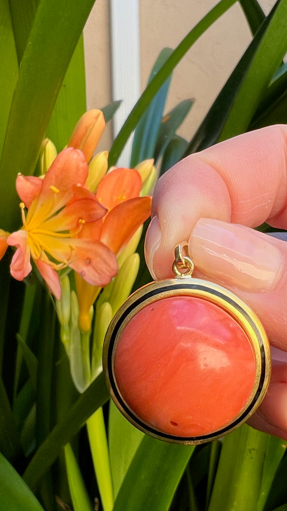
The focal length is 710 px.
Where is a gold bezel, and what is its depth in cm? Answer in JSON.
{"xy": [214, 298], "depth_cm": 11.7}
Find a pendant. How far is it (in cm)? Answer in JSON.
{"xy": [185, 358], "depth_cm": 11.3}
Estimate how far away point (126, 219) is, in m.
0.160
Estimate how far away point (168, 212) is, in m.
0.119
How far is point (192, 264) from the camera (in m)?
0.122
